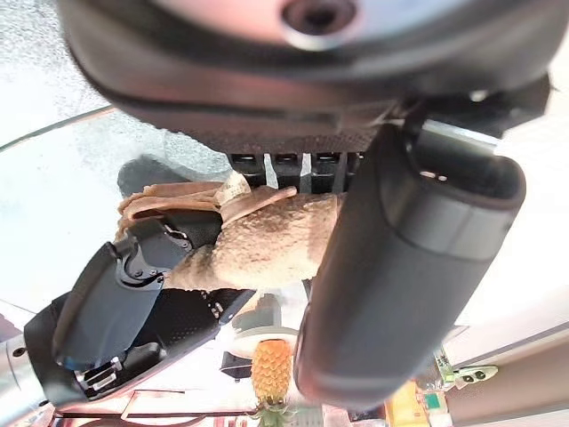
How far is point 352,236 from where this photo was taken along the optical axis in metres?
0.07

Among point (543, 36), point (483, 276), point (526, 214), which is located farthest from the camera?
point (526, 214)

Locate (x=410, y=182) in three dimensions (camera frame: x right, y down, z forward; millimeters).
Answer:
(22, -8, 52)

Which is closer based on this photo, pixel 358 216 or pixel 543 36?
pixel 543 36

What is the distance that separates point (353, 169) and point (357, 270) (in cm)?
6.9

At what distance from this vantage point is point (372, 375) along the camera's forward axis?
0.08m

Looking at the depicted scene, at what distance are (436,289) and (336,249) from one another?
0.98 inches

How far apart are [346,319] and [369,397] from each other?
3.5 centimetres

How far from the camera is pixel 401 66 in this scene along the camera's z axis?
0.153 feet

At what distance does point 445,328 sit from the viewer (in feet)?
0.22

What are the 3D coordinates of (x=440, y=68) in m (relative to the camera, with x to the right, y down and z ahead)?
(0.025, -0.027, 0.046)

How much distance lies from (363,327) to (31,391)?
0.724 ft

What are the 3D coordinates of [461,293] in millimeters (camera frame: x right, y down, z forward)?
(38, 16, 62)

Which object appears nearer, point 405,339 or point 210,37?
point 210,37

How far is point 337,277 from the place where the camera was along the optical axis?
0.07 m

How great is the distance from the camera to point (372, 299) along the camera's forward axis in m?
0.07

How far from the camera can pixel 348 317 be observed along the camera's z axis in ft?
0.24

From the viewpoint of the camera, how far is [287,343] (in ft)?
2.08

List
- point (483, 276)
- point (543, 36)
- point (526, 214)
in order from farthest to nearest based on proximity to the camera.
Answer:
point (526, 214) → point (483, 276) → point (543, 36)

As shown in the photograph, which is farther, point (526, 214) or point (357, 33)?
point (526, 214)

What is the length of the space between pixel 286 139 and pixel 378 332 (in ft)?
0.19

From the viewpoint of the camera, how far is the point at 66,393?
170 mm

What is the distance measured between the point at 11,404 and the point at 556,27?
0.28m
